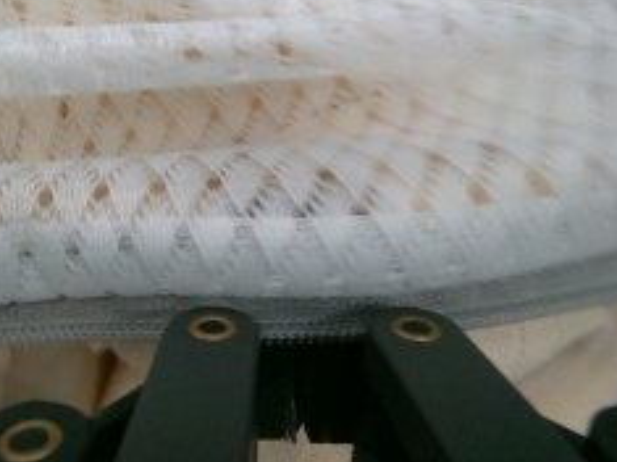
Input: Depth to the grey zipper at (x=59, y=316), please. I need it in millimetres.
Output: Its depth is about 91 millimetres.
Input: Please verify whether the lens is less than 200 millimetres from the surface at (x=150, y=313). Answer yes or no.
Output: yes
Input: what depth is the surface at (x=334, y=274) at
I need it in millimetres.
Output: About 95 millimetres from the camera.
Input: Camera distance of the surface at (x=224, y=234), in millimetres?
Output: About 93 millimetres from the camera.
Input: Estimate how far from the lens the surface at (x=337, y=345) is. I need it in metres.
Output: That's 0.088 metres.
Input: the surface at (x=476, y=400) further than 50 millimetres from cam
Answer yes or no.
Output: yes
